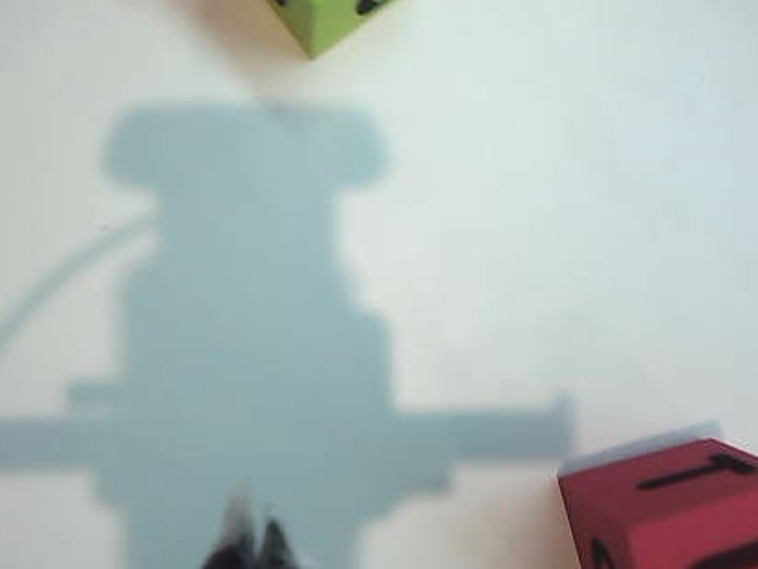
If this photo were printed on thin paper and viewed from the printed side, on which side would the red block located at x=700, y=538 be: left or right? right
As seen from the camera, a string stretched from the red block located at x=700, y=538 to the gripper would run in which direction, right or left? left
